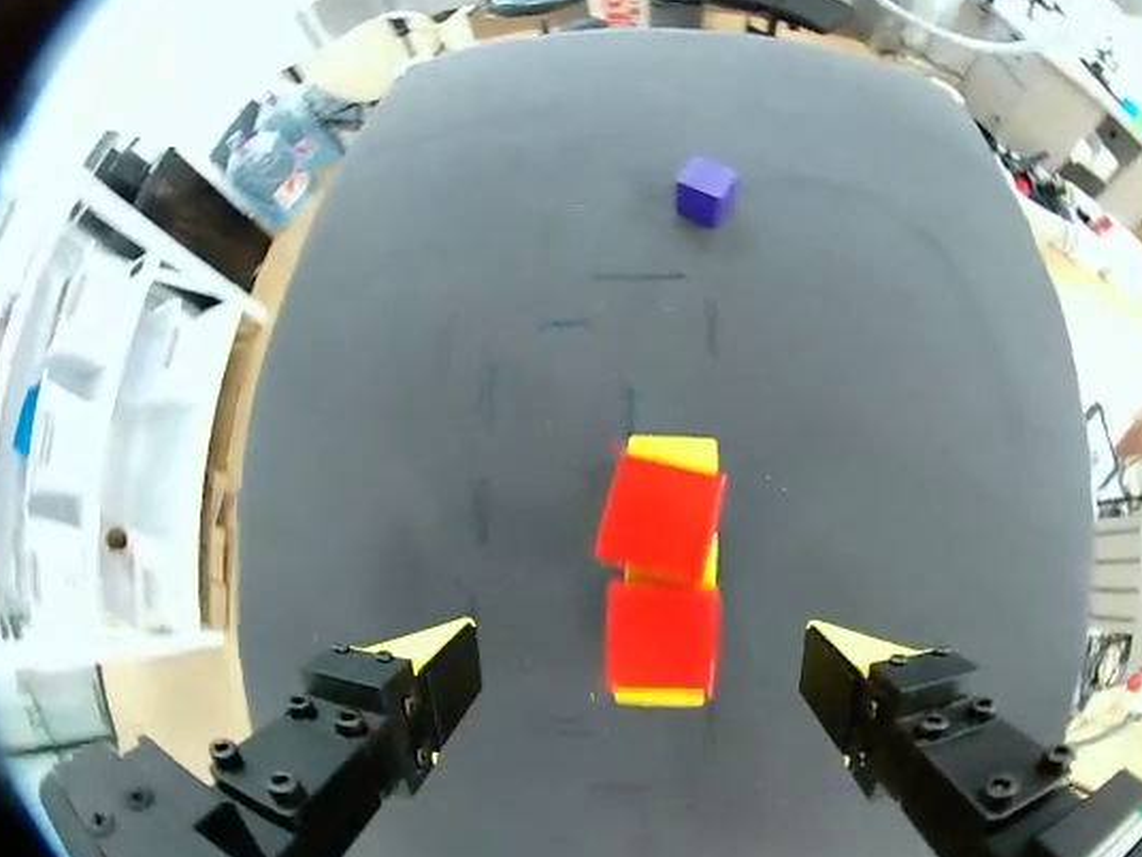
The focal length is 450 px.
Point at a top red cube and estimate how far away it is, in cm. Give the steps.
Location: (657, 527)
Edge pixels: (605, 505), (714, 532)
Span in pixels = √((714 − 605)² + (532 − 505)²) = 112 px
True span ≈ 3.0 cm
Depth = focal length × true span / span in pixels = 450 × 3.0 / 112 = 12.1 cm
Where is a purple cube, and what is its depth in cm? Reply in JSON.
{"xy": [706, 188], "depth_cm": 23.5}
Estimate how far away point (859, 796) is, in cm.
20.0
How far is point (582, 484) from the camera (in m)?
0.24
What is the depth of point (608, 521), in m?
0.12
